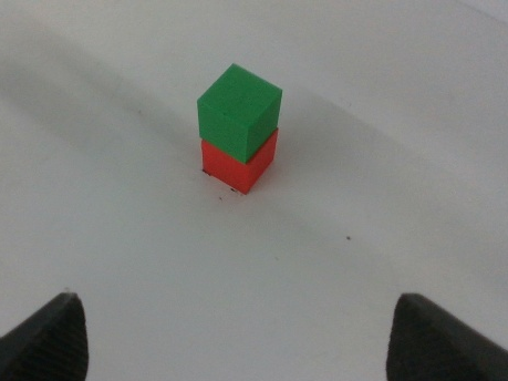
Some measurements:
Prompt: How far would my fingertips travel in a straight line to get to the green cube? A rough figure will do. Don't use digits.
Response: thirty centimetres

